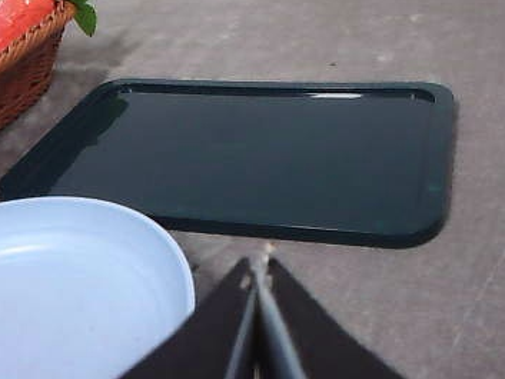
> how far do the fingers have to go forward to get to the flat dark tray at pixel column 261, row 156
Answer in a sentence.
To be level with the flat dark tray at pixel column 261, row 156, the gripper must still advance 0.25 meters.
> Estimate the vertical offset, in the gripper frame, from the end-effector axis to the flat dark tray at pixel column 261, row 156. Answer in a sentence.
The TCP, moving up or down in the gripper's frame to center on the flat dark tray at pixel column 261, row 156, needs to go 0.07 meters down.
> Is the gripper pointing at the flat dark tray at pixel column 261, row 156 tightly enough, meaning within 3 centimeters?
No
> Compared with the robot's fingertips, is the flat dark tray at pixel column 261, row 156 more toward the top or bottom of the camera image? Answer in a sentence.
The flat dark tray at pixel column 261, row 156 is nearer the top of the camera image than the robot's fingertips.
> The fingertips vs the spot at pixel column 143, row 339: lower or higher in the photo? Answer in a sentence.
In the photo, the fingertips appear higher than the spot at pixel column 143, row 339.
